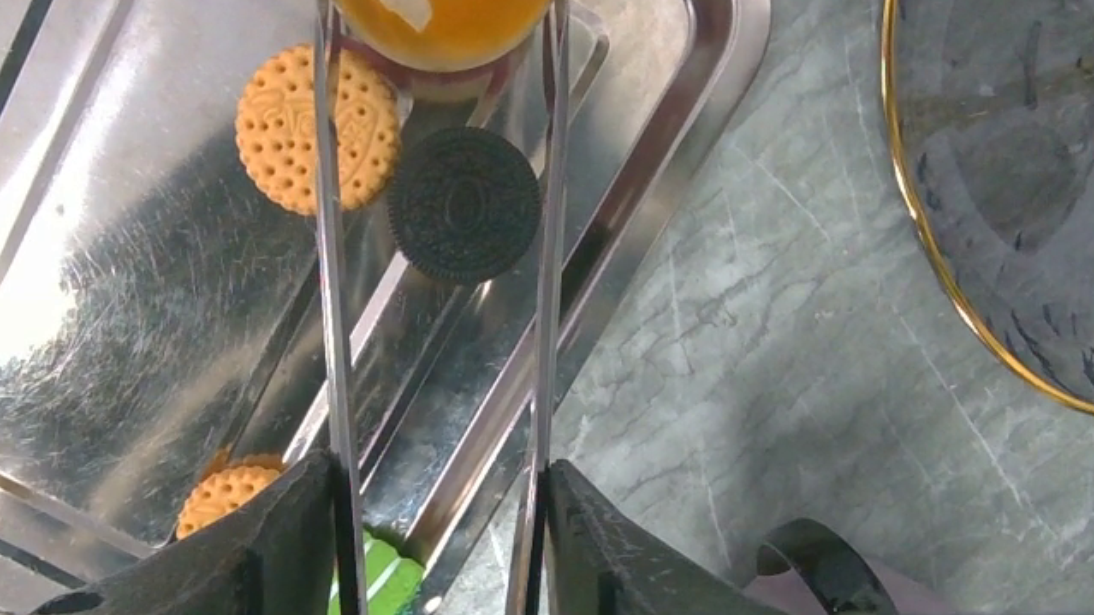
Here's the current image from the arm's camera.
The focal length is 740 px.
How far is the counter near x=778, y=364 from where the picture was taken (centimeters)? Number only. 24.7
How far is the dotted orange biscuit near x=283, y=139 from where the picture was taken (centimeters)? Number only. 21.5
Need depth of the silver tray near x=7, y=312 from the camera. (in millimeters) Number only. 232
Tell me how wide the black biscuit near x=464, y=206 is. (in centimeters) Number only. 4.6
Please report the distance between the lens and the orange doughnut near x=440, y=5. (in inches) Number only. 7.0
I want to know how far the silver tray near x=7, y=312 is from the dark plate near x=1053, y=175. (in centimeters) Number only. 34.0
